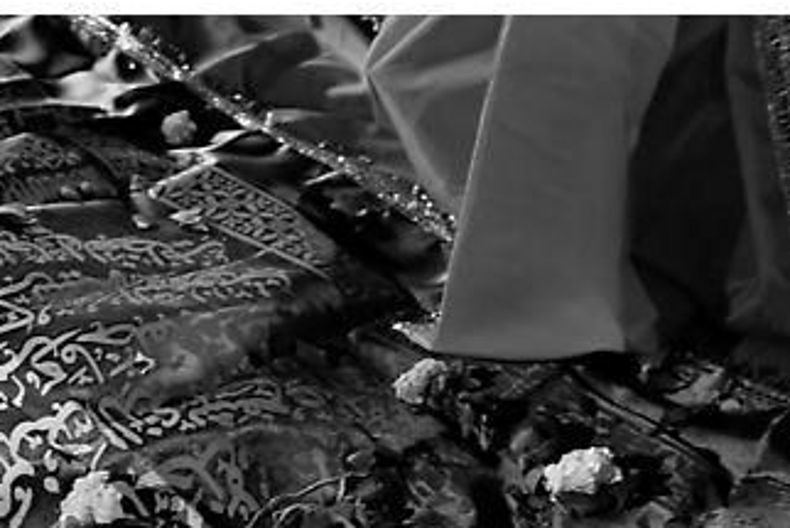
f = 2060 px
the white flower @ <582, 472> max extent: 0.05 metres
